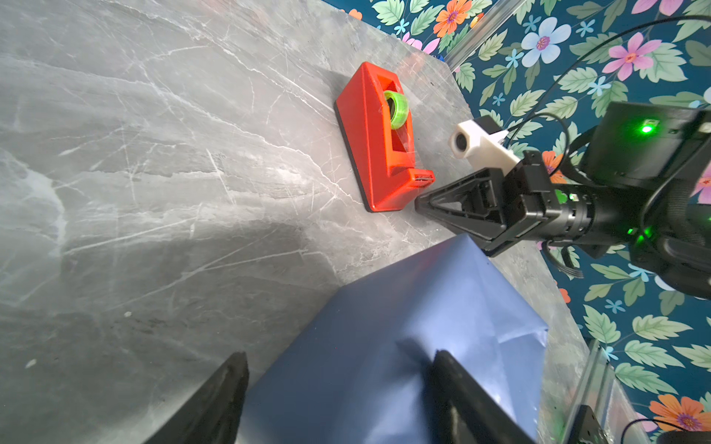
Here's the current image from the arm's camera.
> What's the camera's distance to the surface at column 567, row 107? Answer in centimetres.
54.5 cm
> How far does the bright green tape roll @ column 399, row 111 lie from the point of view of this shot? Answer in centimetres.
27.6 cm
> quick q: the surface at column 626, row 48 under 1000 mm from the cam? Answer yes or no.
yes
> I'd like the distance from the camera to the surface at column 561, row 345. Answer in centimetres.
45.7 cm
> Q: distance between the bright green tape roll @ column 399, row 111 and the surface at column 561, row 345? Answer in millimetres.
508 mm
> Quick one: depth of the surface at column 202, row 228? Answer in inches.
7.5 in
